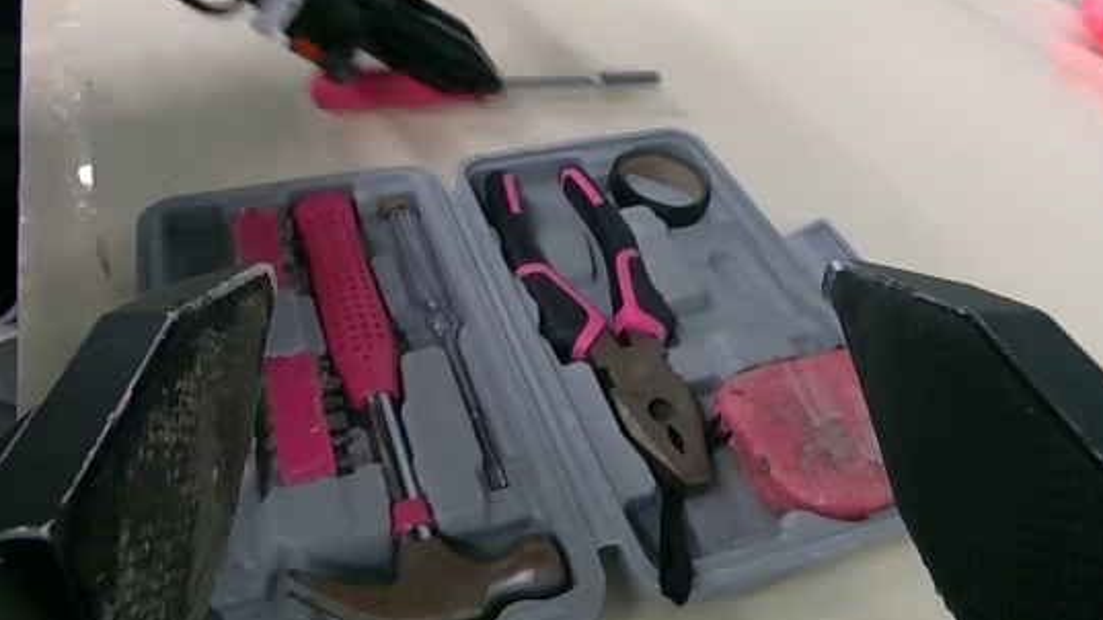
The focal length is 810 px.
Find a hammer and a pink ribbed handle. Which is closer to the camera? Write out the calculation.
Hammer: at (444, 590), depth ≈ 21.3 cm
Pink ribbed handle: at (358, 331), depth ≈ 27.2 cm
Compare the depths: 21.3 < 27.2
Answer: hammer
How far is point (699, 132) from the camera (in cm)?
39.6
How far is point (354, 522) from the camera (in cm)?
22.6
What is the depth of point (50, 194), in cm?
33.7
